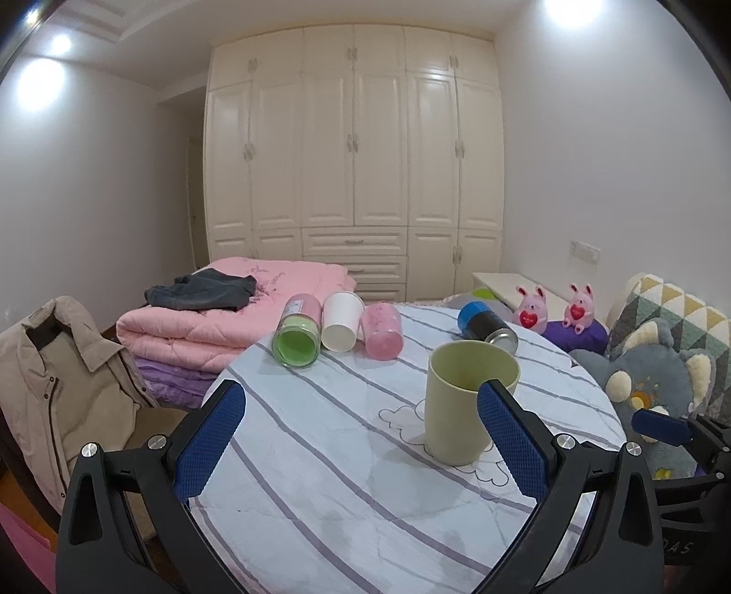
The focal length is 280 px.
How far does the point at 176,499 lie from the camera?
0.140 ft

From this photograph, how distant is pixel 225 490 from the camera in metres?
0.185

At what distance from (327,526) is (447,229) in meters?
2.097

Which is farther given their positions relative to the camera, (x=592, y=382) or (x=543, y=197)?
(x=543, y=197)

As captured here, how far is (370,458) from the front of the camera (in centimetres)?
23.4

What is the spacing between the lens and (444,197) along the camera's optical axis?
6.337 ft

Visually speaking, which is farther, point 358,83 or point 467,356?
point 358,83

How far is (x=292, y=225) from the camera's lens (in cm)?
200.3

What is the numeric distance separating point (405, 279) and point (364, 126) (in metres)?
1.197

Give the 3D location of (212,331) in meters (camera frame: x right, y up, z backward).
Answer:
(-0.498, -0.104, -0.860)

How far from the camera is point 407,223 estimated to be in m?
2.002

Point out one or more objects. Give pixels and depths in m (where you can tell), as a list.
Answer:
- tall cream wardrobe [354,160]: 1.844 m
- dark garment [203,293]: 0.987 m
- beige jacket [55,379]
- pink cup [382,327]: 0.390 m
- white paper cup [341,315]: 0.420 m

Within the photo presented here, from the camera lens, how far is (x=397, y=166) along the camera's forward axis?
6.094 ft

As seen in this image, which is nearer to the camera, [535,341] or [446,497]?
[446,497]

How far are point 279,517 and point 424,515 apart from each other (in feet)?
0.377

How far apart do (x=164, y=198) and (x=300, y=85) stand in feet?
6.882

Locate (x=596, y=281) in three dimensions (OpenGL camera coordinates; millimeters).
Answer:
(1158, 91, -1011)

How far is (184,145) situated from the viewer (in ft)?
8.962
